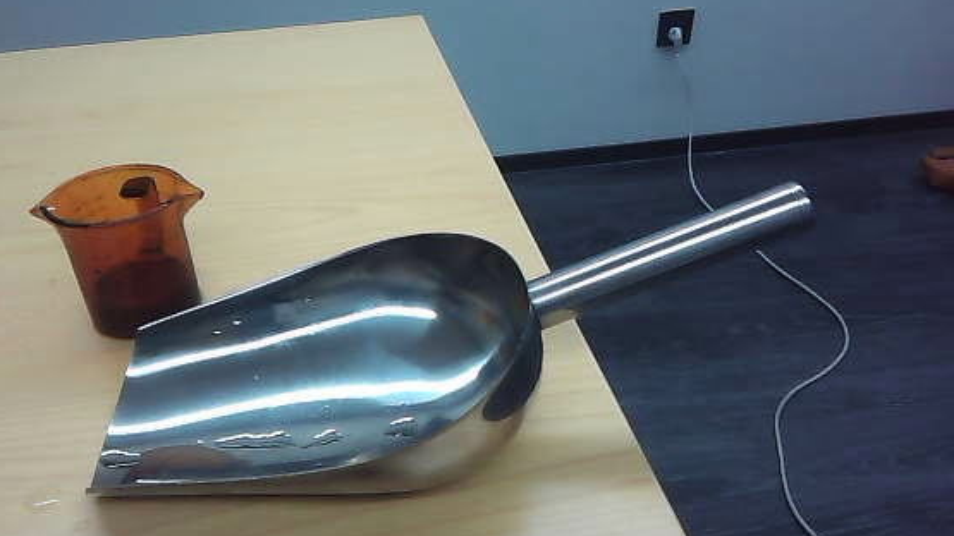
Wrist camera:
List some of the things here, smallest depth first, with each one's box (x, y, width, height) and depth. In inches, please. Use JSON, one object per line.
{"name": "metal scoop", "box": [89, 184, 722, 311], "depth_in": 11.7}
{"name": "brown plastic measuring cup", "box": [31, 163, 172, 175], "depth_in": 12.9}
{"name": "black wall socket", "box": [657, 9, 39, 39], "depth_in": 75.5}

